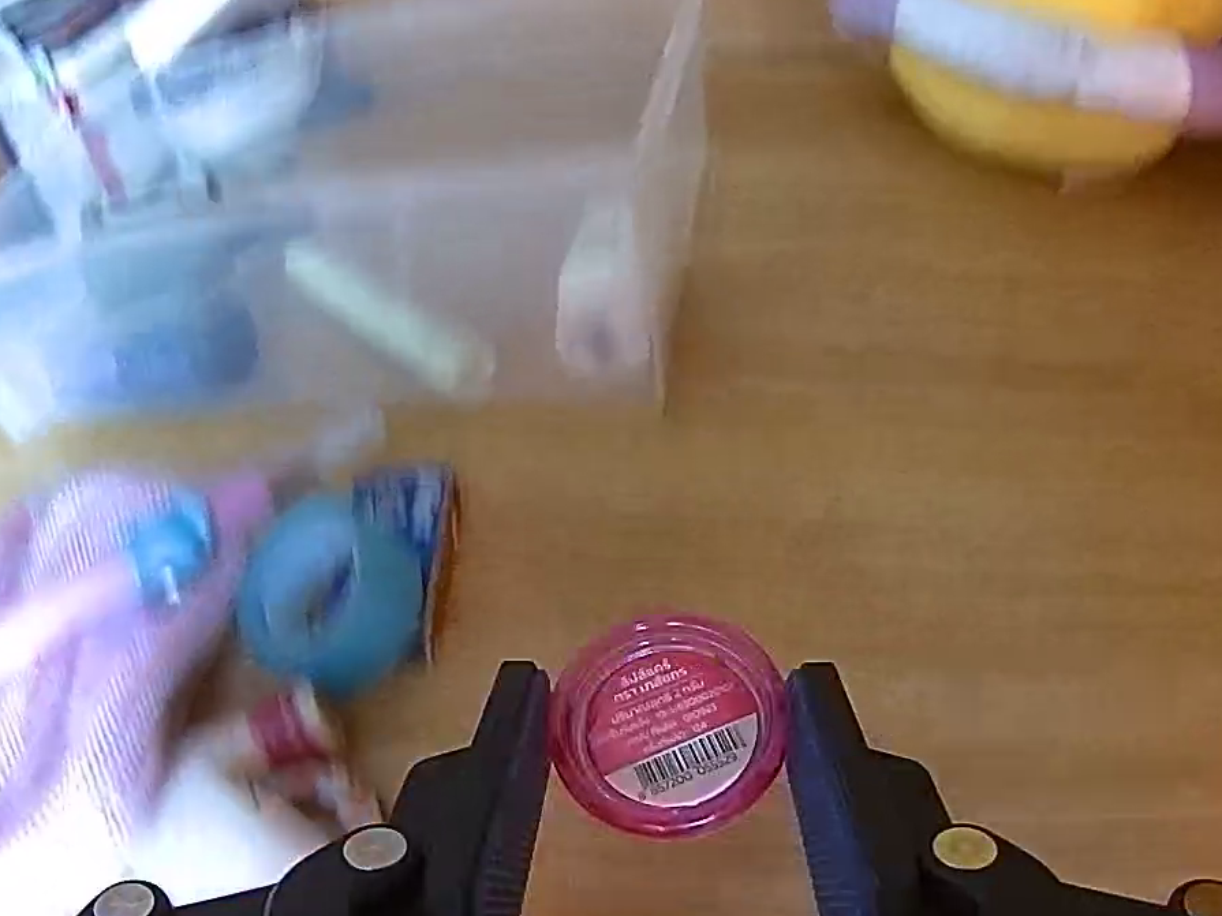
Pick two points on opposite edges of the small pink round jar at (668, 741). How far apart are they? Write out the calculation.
Actual size ≈ 3.2 cm
Edge pixels: (668, 616), (668, 840)
Size in pixels = 840 - 616 = 224 px
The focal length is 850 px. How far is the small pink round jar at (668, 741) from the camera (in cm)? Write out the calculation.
Depth = focal length * actual size / size in pixels = 850 * 3.2 / 224 = 12.1 cm
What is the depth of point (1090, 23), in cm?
18.8
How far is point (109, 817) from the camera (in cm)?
11.8
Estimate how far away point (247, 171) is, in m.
0.340
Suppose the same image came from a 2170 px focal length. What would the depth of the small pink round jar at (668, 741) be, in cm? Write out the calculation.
Depth = focal length * actual size / size in pixels = 2170 * 3.2 / 224 = 31.0 cm
